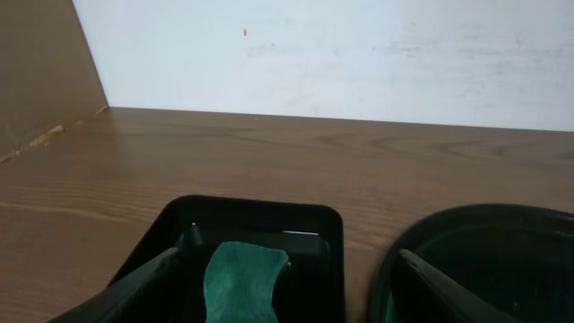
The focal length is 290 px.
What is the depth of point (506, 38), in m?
0.514
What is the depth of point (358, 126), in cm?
58.1
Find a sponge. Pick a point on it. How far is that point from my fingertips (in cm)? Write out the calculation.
Where the fingertips would meet: at (286, 265), depth ≈ 9.5 cm
Sponge: at (243, 273), depth ≈ 24.7 cm
Ahead = object depth − fingertip depth = 24.7 − 9.5 = 15.2 cm
Right of the fingertips ≈ -3.8 cm
Down from the fingertips ≈ 6.1 cm
Straight-line distance = √(ahead² + right² + down²) = √(15.2² + (-3.8)² + 6.1²) = 16.8 cm
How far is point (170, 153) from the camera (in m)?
0.495
